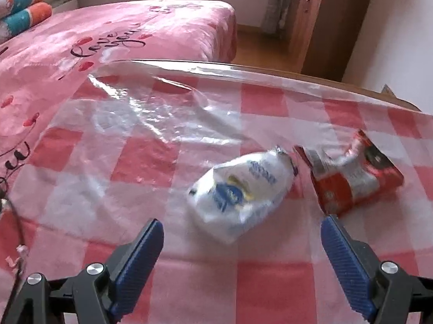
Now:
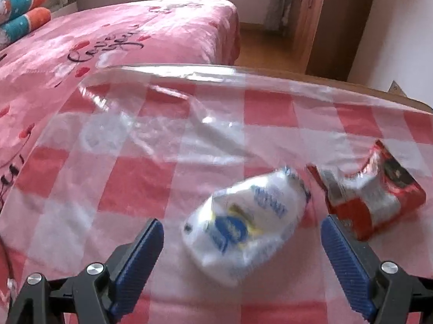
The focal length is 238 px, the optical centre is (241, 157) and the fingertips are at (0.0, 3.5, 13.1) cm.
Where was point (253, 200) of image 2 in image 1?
[248, 171]
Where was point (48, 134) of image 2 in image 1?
[61, 117]
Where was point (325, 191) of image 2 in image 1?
[310, 167]
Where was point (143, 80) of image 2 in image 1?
[151, 72]
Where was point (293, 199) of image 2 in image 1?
[282, 172]
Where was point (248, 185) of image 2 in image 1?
[244, 160]
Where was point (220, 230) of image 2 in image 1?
[220, 193]
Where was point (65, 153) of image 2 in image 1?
[79, 134]
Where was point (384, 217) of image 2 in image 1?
[363, 192]
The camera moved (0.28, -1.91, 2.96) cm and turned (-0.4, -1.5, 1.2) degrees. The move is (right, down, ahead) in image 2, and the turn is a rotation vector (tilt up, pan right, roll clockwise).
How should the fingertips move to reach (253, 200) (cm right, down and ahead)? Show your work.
In image 1: (248, 171)
Lens distortion: small
With the camera's turn undone = (248, 171) rotated by (0.4, 1.5, -1.2) degrees = (255, 169)
Parallax in y = 169 - 200 = -31 px
Pixels from centre = 169 - 157 = 12 px
Depth = (focal length · move down - pixels from centre · move ahead) / parallax = (238 · (-1.91) - 12 · 2.96) / (-31) = (-454.58 - 35.52) / (-31) = -490.1 / (-31) = 15.8 cm
Right of the camera = (x - centre x) · depth / focal length = (253 - 241) · 15.8 / 238 = 0.8 cm
Down from the camera = (y - centre y) · depth / focal length = (200 - 157) · 15.8 / 238 = 2.9 cm
From the fingertips = (right, down, depth) - fingertips = (0.8, 2.9, 15.8) - (0.0, 3.5, 13.1) = (0.8, -0.6, 2.7) cm
Would closing now pinch that exact spot? no
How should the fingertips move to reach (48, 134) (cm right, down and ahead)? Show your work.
In image 1: (61, 117)
Lens distortion: too large to triangulate
Estimated depth ≈ 19.7 cm
Right of the camera ≈ -21.4 cm
Down from the camera ≈ -2.6 cm
From the fingertips = (right, down, depth) - fingertips = (-21.4, -2.6, 19.7) - (0.0, 3.5, 13.1) = (-21.4, -6.1, 6.6) cm
Would closing now pinch that exact spot? no
